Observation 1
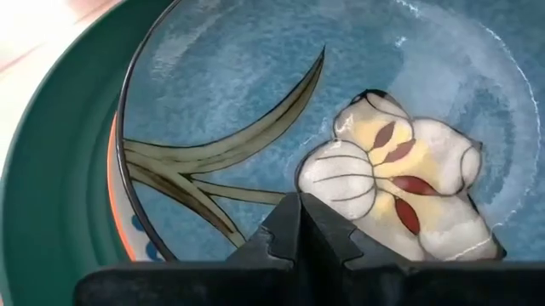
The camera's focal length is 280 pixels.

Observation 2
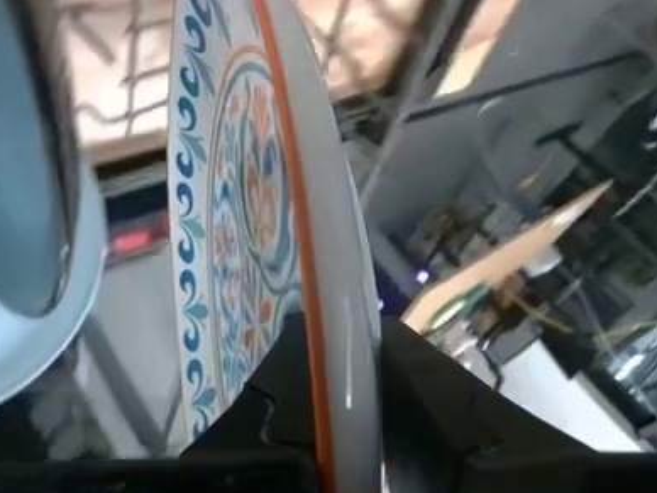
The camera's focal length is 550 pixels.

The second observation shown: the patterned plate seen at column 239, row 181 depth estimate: 6 in
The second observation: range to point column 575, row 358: 150 in
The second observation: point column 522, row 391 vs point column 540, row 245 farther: point column 522, row 391
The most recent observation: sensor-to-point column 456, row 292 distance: 113 in
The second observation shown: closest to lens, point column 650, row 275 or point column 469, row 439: point column 469, row 439
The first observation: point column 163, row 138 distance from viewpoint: 5 in
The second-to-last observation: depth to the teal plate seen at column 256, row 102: 5 in
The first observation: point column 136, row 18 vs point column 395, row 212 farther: point column 136, row 18
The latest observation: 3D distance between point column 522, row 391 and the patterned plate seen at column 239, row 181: 166 in
